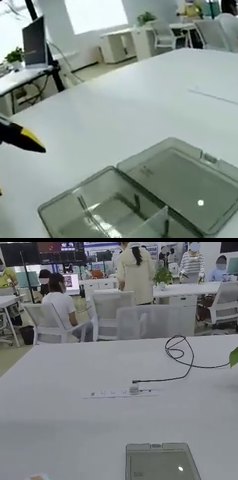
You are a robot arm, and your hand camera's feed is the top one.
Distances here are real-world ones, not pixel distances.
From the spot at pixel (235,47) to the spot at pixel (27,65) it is 1888 millimetres.
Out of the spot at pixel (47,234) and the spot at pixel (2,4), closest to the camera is the spot at pixel (47,234).
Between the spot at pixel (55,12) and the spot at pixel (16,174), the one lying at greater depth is the spot at pixel (55,12).
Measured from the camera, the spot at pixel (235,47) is 1826 millimetres away.
